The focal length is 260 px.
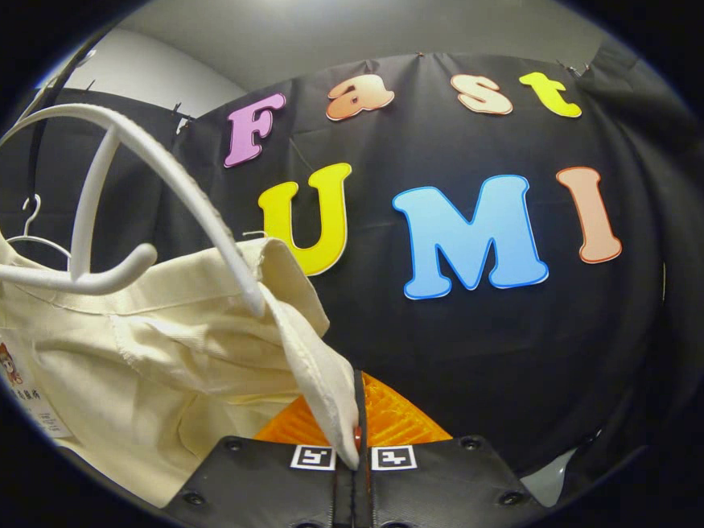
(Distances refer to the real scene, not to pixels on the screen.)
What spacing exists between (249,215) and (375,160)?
0.394 metres

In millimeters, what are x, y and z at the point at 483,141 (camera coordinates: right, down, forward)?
(334, -354, 523)

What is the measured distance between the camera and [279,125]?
28.16 inches

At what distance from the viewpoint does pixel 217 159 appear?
30.46 inches

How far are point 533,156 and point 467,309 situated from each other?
1.547ft

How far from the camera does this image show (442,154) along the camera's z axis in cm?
55.0

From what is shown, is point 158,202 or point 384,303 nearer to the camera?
point 384,303

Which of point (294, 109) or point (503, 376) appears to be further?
point (294, 109)

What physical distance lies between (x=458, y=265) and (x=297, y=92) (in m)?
0.850

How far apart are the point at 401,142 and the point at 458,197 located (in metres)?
0.221

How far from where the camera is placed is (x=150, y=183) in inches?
29.52

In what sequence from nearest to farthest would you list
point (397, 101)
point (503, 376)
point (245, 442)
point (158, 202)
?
point (245, 442) < point (503, 376) < point (397, 101) < point (158, 202)

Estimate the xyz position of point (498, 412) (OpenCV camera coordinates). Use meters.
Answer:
(0.346, 0.397, 0.436)

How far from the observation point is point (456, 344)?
1.588ft

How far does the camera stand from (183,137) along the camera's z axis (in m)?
0.877

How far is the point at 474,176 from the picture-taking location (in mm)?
521

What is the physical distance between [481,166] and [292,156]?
51.8cm

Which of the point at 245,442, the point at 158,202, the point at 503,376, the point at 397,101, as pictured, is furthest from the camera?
the point at 158,202

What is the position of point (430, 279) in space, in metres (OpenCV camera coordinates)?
(0.163, 0.037, 0.519)

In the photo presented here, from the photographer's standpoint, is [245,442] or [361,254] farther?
[361,254]

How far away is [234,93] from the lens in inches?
72.11

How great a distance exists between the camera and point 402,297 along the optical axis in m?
0.531

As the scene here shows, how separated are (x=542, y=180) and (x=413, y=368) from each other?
23.04 inches
